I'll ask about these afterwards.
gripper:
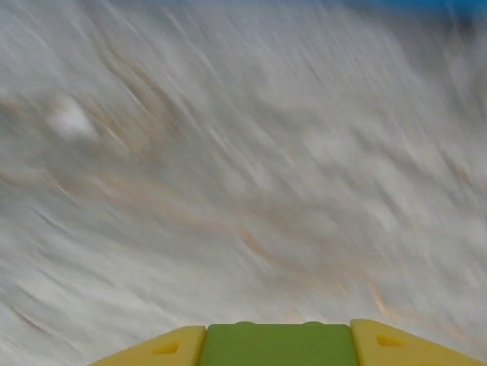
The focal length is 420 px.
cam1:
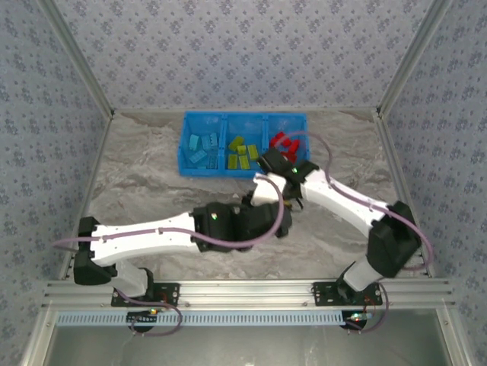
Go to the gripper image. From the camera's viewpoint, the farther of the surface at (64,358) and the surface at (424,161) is the surface at (64,358).
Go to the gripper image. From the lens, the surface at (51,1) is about 22.2cm away.
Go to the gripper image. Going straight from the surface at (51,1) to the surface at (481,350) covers 27.7cm.
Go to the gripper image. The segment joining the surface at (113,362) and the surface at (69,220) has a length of 16.6cm.
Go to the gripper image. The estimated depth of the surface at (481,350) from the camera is 19.2cm.
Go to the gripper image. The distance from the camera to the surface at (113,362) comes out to 7.6cm.
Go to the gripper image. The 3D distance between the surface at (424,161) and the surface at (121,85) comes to 15.4cm.
